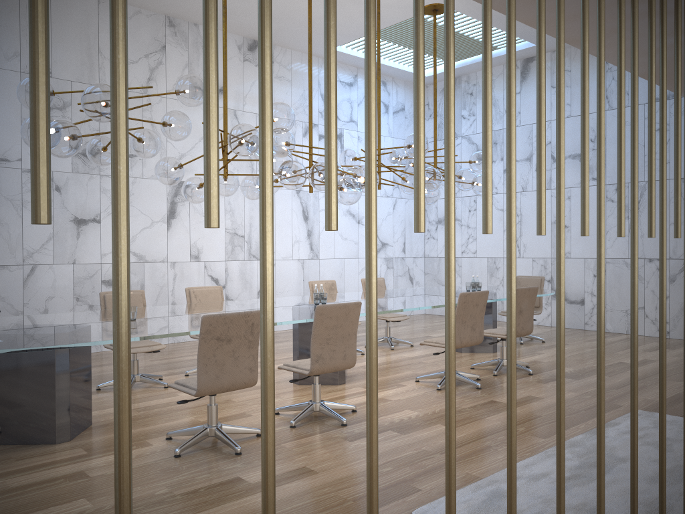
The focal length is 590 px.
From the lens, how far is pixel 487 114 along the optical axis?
1368mm

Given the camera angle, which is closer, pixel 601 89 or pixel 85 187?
pixel 601 89

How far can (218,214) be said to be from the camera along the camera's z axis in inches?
35.4

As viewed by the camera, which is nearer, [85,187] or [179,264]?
[85,187]

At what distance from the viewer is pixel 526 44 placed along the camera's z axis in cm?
1059

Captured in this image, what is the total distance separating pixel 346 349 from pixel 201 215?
5.22 metres

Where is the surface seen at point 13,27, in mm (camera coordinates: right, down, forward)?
(-4230, -2948, 7633)

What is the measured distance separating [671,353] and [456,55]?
6.49m

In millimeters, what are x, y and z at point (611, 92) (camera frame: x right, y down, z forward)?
(4514, -2771, 9969)

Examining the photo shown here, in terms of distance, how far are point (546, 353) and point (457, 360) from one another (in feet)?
4.50

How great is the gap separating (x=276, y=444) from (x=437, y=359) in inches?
148

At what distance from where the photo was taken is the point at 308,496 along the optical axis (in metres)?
3.44

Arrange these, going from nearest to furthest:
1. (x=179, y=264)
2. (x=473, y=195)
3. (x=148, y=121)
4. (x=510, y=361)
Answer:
(x=510, y=361) < (x=148, y=121) < (x=179, y=264) < (x=473, y=195)

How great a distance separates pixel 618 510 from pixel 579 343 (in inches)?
239

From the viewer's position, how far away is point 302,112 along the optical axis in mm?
10757

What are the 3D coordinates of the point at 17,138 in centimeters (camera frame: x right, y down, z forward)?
(-420, -153, 766)

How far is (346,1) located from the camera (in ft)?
28.0

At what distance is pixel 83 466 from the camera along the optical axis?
3.95 m

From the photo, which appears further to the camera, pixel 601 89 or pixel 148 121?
pixel 148 121

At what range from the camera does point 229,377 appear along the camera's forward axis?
13.8 ft

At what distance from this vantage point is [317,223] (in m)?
11.0

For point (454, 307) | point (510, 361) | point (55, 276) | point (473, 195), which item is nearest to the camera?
point (454, 307)

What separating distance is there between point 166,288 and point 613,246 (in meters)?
7.33
